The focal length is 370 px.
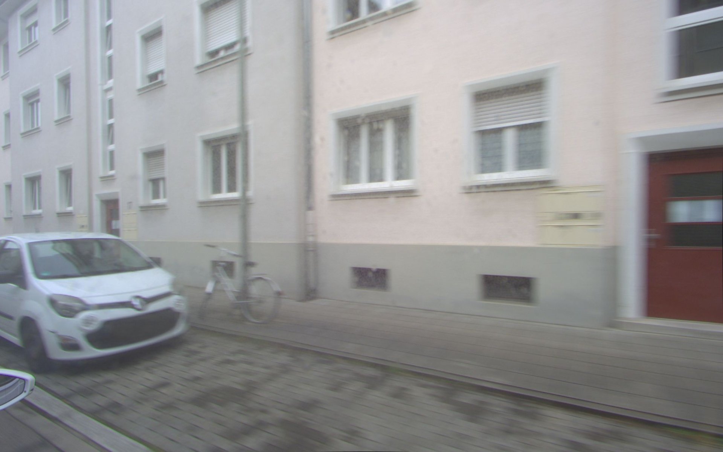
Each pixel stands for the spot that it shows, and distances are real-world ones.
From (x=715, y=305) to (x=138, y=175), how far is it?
12.4 meters

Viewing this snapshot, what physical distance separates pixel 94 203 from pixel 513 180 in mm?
12727

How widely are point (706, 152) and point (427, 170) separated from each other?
3608 mm

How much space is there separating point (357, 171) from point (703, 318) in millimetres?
5751

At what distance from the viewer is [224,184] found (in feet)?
28.8

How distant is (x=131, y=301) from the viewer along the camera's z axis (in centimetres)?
426

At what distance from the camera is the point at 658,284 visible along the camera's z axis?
490 cm

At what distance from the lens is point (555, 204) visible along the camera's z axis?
5.25 meters

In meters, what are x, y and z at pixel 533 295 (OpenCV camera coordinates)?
(2.57, 0.91, 5.54)

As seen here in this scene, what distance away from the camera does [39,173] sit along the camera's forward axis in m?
14.1

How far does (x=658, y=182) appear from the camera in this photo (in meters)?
4.90

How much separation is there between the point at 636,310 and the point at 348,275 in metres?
4.46

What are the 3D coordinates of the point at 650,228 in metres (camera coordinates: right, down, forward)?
(3.87, -0.06, 4.96)

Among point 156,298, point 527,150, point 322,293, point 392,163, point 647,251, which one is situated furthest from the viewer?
point 322,293

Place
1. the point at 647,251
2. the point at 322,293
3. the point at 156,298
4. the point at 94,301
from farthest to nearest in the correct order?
the point at 322,293 → the point at 647,251 → the point at 156,298 → the point at 94,301

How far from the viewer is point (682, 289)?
4.78m

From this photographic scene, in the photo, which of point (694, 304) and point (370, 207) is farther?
point (370, 207)

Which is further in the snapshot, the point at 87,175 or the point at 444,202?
the point at 87,175

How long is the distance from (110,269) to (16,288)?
3.10 ft

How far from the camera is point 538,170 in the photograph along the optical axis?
18.3 ft

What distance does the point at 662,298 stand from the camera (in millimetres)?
4892

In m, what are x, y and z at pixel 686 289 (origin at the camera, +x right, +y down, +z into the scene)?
(4.17, 0.70, 4.76)
